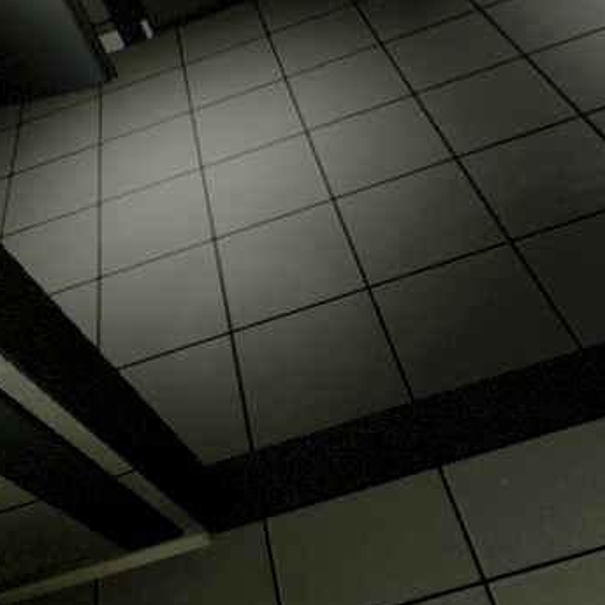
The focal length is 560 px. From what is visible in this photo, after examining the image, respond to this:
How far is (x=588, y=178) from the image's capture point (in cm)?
204

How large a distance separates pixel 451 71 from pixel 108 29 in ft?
7.02

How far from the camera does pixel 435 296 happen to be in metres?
1.86

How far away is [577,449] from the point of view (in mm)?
1433

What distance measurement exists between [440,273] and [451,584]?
1002mm

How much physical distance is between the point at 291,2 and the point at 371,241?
2.08 meters

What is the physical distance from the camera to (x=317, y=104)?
2.75 meters

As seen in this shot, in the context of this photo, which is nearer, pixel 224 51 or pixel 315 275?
pixel 315 275

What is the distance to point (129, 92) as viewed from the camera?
328 cm

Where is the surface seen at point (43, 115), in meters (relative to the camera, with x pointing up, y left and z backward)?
(1.05, 1.48, -3.36)

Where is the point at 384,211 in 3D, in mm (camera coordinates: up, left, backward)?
(328, -310, -2178)

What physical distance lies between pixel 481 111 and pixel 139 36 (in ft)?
7.42

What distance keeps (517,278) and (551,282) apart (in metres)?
0.10

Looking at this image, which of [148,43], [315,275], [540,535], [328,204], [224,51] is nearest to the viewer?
[540,535]

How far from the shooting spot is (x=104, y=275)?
2328 millimetres

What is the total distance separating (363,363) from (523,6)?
6.95 feet

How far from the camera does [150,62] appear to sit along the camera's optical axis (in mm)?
3447

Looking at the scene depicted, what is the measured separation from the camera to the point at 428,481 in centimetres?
147

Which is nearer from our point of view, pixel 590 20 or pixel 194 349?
pixel 194 349

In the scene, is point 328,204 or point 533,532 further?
point 328,204

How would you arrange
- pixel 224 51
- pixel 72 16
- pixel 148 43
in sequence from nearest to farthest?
1. pixel 72 16
2. pixel 224 51
3. pixel 148 43

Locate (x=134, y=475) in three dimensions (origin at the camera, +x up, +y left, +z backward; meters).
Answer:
(-0.38, 0.36, -1.18)

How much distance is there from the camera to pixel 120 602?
1.44m
